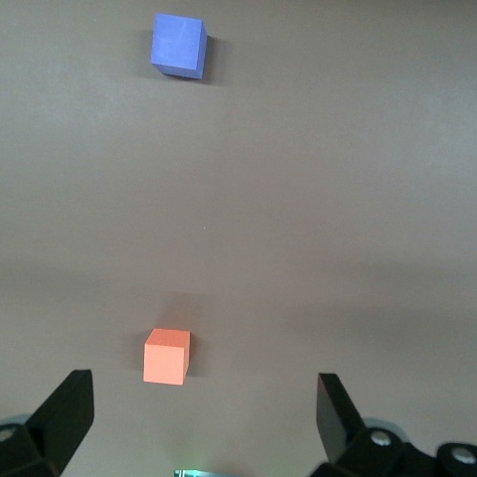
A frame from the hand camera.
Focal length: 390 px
- Along the image's horizontal axis, which side of the blue block at (179,39) do the jaws fall on?
a) right
b) left
- a
- State which side of the image the orange block at (166,357) should be moved toward to align with the gripper.
a) left
b) right
- b
- Considering only the image's vertical axis, to reach the blue block at (179,39), which way does the orange block at (166,357) need to move?
a) down
b) up
- b
